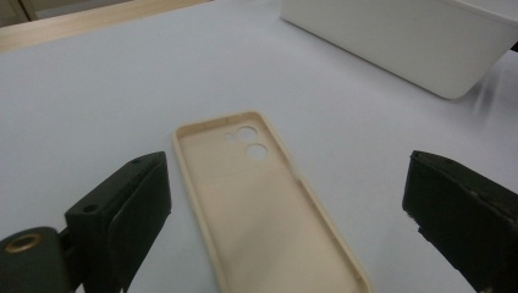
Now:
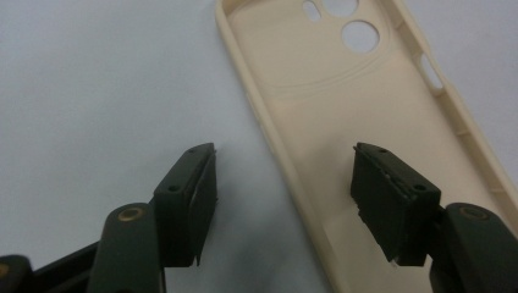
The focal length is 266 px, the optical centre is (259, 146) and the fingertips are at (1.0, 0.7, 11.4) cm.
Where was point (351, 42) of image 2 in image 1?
[251, 154]
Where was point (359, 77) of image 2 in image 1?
[254, 173]
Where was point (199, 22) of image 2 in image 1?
[162, 141]
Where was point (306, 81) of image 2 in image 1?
[221, 174]
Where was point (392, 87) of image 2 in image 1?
[272, 179]
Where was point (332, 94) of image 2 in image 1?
[237, 182]
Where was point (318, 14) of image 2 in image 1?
[233, 140]
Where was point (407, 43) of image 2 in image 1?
[283, 156]
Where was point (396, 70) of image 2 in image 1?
[276, 169]
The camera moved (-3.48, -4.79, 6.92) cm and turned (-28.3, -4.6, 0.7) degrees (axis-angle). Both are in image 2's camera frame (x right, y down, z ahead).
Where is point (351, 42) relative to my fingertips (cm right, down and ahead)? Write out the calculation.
Same point in image 1: (251, 154)
Lens distortion: small
Corrected for the turn = (251, 154) rotated by (28.3, 4.6, -0.7) degrees = (272, 13)
Parallax in x = 272 − 351 = -79 px
Pixels from centre = 272 − 259 = 13 px
Depth = (focal length × move right − pixels from centre × move ahead) ÷ parallax = (266 × (-3.48) − 13 × 6.92) ÷ (-79) = (-925.68 − 89.96) ÷ (-79) = -1015.64 ÷ (-79) = 12.9 cm
Right of the camera = (x − centre x) × depth ÷ focal length = (351 − 259) × 12.9 ÷ 266 = 4.5 cm
Down from the camera = (y − centre y) × depth ÷ focal length = (42 − 146) × 12.9 ÷ 266 = -5.0 cm
From the fingertips = (right, down, depth) − fingertips = (4.5, -5.0, 12.9) − (1.0, 0.7, 11.4) = (3.5, -5.7, 1.5) cm
Between the fingers? no
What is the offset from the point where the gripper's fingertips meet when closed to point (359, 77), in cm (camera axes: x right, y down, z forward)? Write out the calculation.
Same point in image 1: (254, 173)
Lens distortion: small
Corrected for the turn = (254, 173) rotated by (28.3, 4.6, -0.7) degrees = (276, 36)
Parallax in x = 276 − 359 = -83 px
Pixels from centre = 276 − 259 = 17 px
Depth = (focal length × move right − pixels from centre × move ahead) ÷ parallax = (266 × (-3.48) − 17 × 6.92) ÷ (-83) = (-925.68 − 117.64) ÷ (-83) = -1043.32 ÷ (-83) = 12.6 cm
Right of the camera = (x − centre x) × depth ÷ focal length = (359 − 259) × 12.6 ÷ 266 = 4.7 cm
Down from the camera = (y − centre y) × depth ÷ focal length = (77 − 146) × 12.6 ÷ 266 = -3.3 cm
From the fingertips = (right, down, depth) − fingertips = (4.7, -3.3, 12.6) − (1.0, 0.7, 11.4) = (3.7, -4.0, 1.2) cm
Between the fingers? no
